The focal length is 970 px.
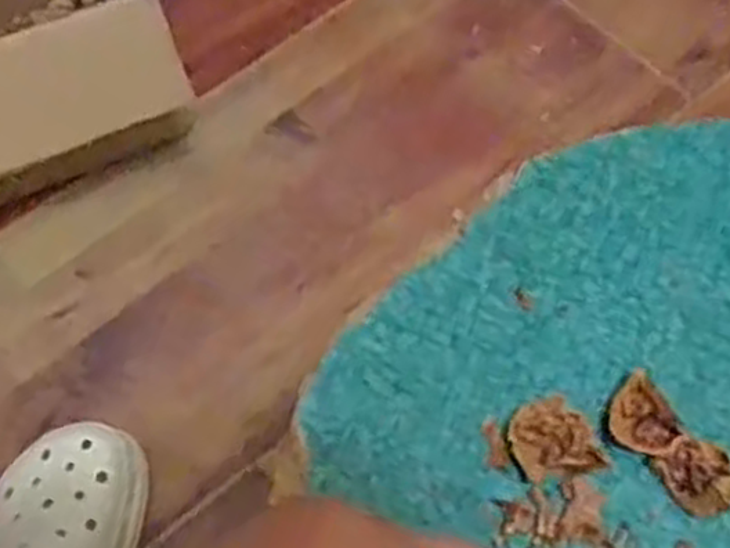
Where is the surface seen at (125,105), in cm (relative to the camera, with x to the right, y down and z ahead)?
(-17.7, -12.4, 71.4)

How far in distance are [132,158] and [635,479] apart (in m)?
0.677

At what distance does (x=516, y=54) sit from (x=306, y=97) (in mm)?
202

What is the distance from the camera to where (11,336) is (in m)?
0.798

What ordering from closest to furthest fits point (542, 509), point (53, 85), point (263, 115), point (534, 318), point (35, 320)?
point (542, 509)
point (534, 318)
point (53, 85)
point (35, 320)
point (263, 115)

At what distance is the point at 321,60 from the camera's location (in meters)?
0.921

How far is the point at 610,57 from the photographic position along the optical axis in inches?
35.67

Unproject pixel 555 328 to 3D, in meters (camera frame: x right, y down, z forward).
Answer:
(0.056, 0.016, 0.290)

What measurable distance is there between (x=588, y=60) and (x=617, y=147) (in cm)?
62.1

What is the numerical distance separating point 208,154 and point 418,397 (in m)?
0.622

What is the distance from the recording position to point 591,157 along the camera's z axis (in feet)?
1.034

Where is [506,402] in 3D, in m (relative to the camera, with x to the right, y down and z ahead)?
(0.041, 0.037, 0.280)

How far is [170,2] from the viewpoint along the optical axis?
3.023ft

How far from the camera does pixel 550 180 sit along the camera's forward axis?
1.017 feet

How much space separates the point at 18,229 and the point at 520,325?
2.162ft

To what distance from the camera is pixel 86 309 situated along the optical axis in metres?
0.806

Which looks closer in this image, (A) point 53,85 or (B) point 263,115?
(A) point 53,85

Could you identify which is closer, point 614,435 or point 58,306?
point 614,435

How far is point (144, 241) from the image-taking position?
831 millimetres

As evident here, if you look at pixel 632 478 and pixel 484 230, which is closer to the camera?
pixel 632 478

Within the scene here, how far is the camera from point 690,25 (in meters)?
0.928

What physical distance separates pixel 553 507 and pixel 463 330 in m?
0.057

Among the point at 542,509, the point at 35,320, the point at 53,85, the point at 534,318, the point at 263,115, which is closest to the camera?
the point at 542,509
